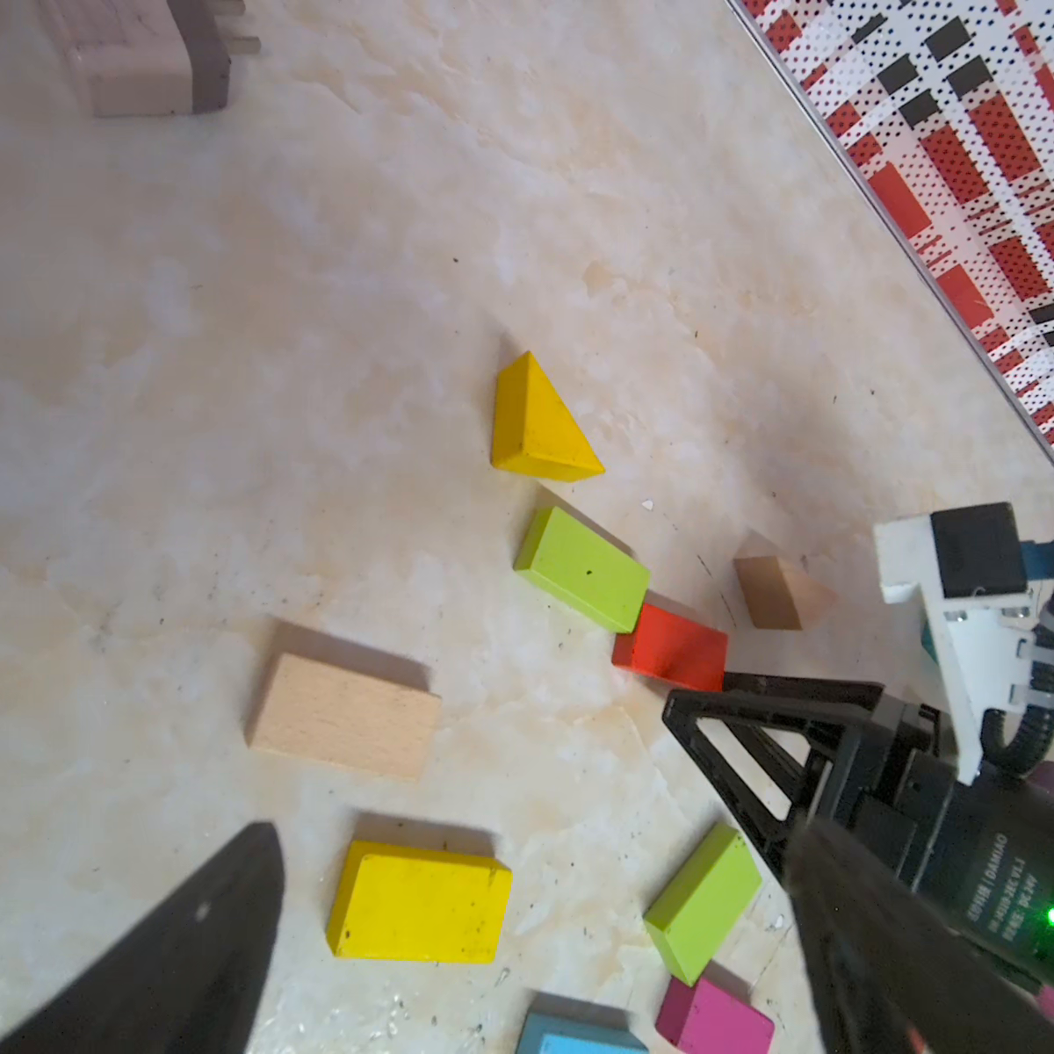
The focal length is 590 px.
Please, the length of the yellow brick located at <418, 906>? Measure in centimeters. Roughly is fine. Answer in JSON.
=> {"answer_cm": 6}
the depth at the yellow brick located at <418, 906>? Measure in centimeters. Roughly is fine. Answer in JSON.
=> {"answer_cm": 21}
